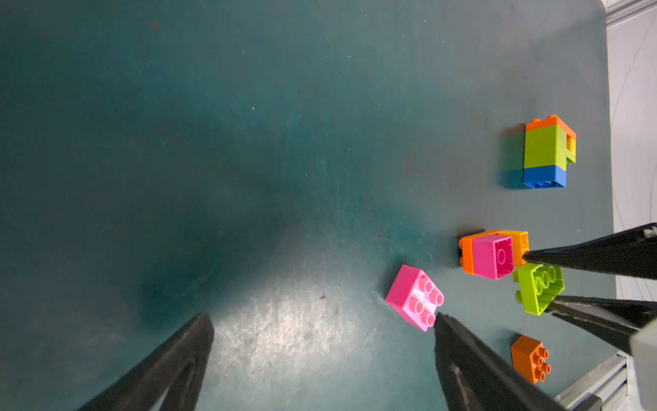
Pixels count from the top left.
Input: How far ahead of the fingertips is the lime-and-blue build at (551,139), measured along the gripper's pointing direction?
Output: 8.3 in
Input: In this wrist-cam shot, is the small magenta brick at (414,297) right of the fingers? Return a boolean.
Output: true
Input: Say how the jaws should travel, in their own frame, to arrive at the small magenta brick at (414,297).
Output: 2.5 in right, 1.8 in down, 2.2 in forward
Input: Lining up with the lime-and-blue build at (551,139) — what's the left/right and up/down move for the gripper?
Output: 10.6 in right, 1.0 in up
